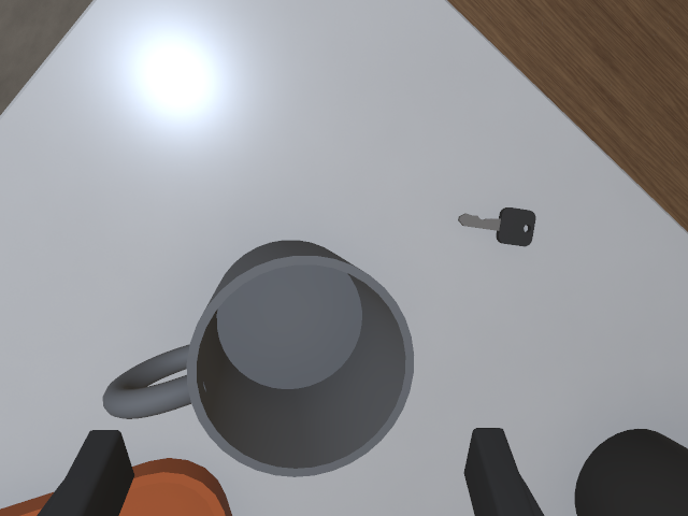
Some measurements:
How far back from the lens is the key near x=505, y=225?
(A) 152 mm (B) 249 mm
B
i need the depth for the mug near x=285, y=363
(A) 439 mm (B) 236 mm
B
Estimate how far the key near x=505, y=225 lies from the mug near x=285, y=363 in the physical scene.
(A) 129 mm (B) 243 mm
A
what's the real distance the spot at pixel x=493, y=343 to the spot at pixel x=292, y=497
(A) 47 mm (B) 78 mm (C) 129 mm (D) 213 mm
C
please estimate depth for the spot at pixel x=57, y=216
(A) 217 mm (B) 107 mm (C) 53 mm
A
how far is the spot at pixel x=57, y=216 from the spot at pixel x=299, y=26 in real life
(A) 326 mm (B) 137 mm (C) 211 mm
B
